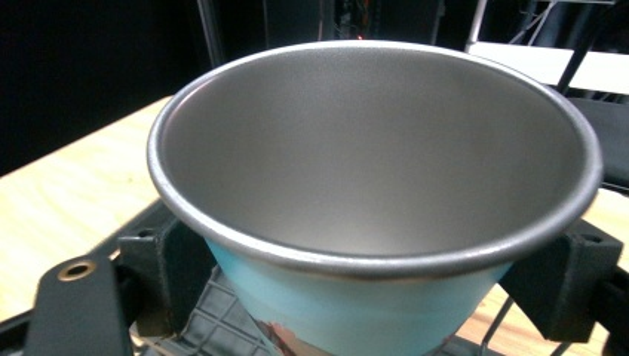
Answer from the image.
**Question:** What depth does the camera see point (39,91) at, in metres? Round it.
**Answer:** The camera is 0.95 metres from point (39,91).

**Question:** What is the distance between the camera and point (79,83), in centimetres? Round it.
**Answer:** It's about 104 centimetres away.

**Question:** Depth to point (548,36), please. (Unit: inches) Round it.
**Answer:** Depth: 52 inches.

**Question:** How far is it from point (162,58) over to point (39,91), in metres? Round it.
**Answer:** Approximately 0.44 metres.

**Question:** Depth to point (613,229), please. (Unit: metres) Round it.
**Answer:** Point (613,229) sits about 0.28 metres away.

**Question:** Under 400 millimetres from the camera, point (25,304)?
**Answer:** yes

